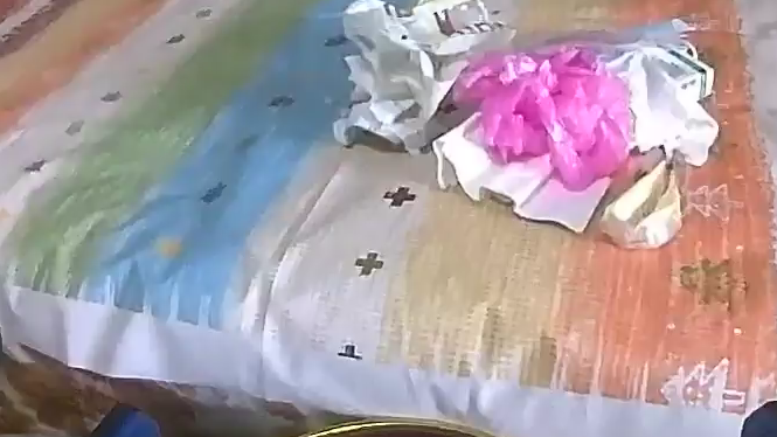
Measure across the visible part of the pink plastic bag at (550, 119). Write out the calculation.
True size ≈ 9.7 cm
Endpoints: (480, 128), (629, 111)
Size in pixels = √((629 − 480)² + (128 − 111)²) = 150 px
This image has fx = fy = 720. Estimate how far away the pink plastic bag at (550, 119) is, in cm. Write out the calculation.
Depth = focal length × true size ÷ size in pixels = 720 × 9.7 ÷ 150 = 46.6 cm
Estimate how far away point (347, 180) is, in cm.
48.5
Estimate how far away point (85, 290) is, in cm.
45.0
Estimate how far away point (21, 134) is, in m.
0.596
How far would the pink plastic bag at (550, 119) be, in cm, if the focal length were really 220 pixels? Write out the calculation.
Depth = focal length × true size ÷ size in pixels = 220 × 9.7 ÷ 150 = 14.2 cm
